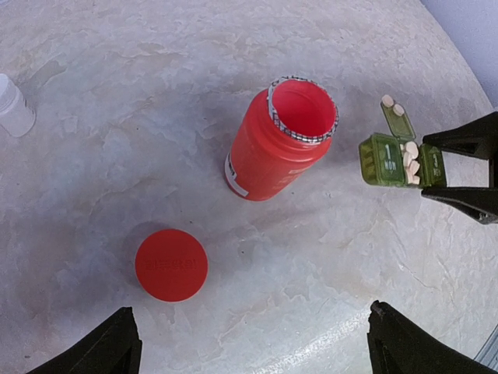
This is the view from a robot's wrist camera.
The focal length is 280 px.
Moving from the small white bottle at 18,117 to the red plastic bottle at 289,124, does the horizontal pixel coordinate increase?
yes

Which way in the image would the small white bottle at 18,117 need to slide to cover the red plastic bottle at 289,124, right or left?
right

